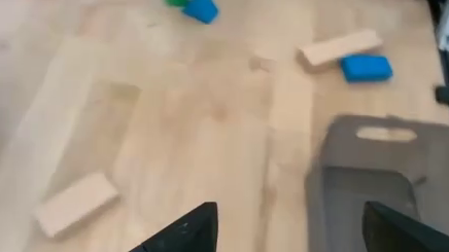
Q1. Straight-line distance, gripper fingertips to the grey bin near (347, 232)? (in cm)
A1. 23 centimetres

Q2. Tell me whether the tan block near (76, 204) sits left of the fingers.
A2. yes

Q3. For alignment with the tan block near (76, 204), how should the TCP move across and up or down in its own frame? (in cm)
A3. 16 centimetres left, then 7 centimetres down

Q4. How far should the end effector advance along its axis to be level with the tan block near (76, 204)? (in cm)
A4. 15 centimetres

